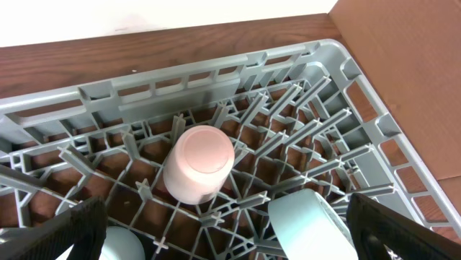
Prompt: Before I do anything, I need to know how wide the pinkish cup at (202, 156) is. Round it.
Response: roughly 2 in

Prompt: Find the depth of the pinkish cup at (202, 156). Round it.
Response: roughly 9 in

